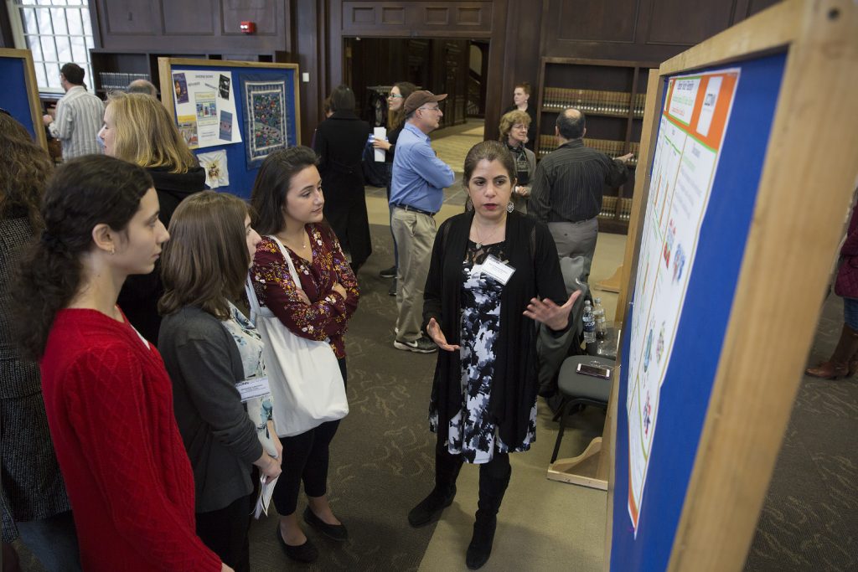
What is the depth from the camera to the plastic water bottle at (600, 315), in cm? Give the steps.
Edges: (597, 297), (603, 338)
True size parallel to the image plane ≈ 26.2 cm
Size in pixels = √((603 - 597)² + (338 - 297)²) = 41 px
Focal length ≈ 550 px
Distance from the camera = focal length · true size / size in pixels = 550 · 26.2 / 41 = 351.5 cm
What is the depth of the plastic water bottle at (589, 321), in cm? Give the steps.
Edges: (588, 299), (589, 343)
True size parallel to the image plane ≈ 26.9 cm
Size in pixels = √((589 - 588)² + (343 - 299)²) = 44 px
Distance from the camera = focal length · true size / size in pixels = 550 · 26.9 / 44 = 336.2 cm
